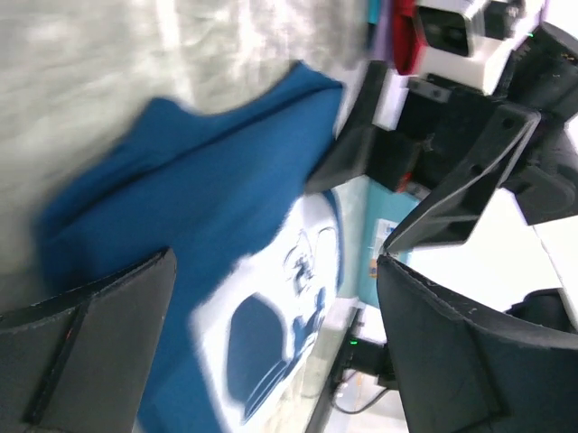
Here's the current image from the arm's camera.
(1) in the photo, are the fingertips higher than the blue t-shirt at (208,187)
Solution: no
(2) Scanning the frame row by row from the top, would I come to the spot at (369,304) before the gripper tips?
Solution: no
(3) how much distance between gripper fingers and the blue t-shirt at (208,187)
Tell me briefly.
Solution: approx 4.8 cm
